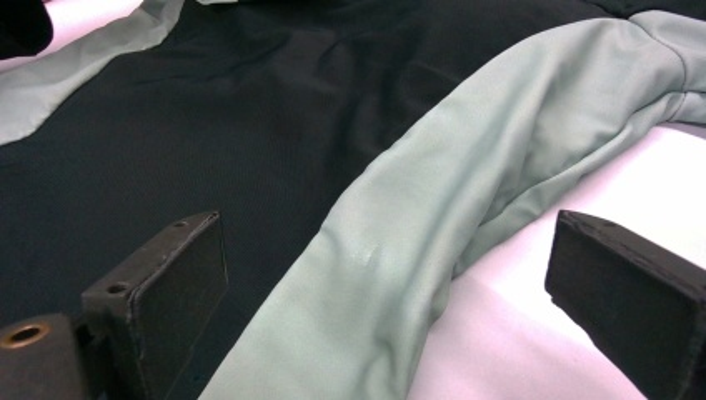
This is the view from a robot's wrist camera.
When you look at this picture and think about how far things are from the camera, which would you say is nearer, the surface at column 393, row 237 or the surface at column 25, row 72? The surface at column 393, row 237.
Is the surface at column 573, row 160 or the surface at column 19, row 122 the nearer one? The surface at column 573, row 160.
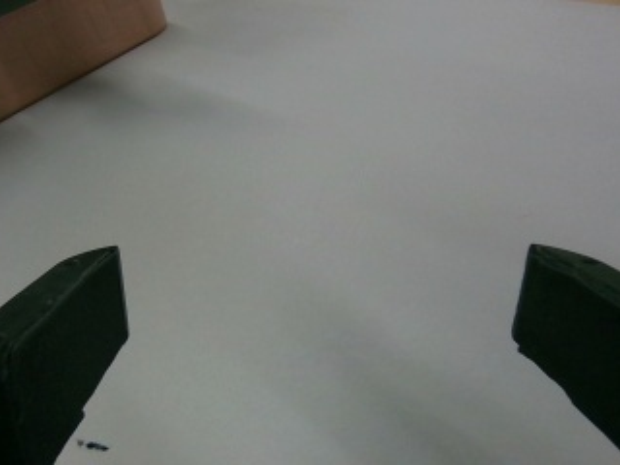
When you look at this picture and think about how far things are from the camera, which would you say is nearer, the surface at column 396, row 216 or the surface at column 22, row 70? The surface at column 396, row 216.
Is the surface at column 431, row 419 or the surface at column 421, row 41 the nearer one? The surface at column 431, row 419.
